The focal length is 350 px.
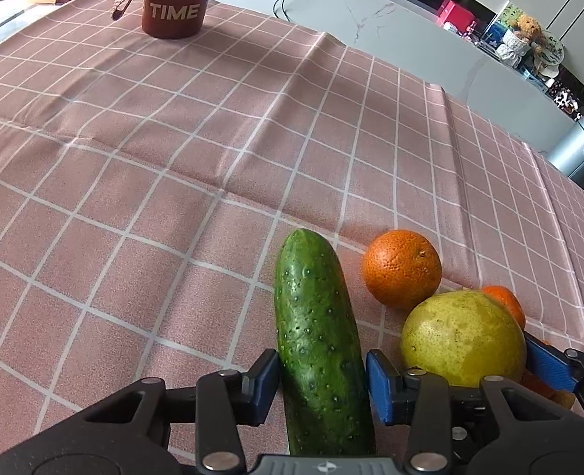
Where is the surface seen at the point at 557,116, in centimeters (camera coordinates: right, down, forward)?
(132.0, -66.7, 135.5)

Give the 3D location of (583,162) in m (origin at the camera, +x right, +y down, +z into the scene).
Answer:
(1.271, -0.381, 1.152)

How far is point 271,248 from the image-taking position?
0.663ft

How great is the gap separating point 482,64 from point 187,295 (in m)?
1.683

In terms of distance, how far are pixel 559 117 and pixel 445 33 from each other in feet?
2.454

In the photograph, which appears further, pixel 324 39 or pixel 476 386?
pixel 324 39

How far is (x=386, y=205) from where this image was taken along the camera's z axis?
0.823ft

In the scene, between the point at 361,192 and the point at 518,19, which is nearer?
the point at 361,192

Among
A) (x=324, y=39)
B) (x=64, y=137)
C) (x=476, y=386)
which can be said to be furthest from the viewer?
(x=324, y=39)

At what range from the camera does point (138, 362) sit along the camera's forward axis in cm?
14.5

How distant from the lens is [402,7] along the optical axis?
4.036ft

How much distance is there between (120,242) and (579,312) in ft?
1.294

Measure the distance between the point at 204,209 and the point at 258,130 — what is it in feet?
0.290

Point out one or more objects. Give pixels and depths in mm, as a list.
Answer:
- cucumber (317, 337): 131 mm
- pink checked tablecloth (135, 171): 206 mm

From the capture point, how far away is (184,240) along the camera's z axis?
0.621 feet

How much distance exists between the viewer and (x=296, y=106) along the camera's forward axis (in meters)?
0.295

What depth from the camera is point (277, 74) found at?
0.322 metres

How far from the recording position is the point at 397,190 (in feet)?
0.880
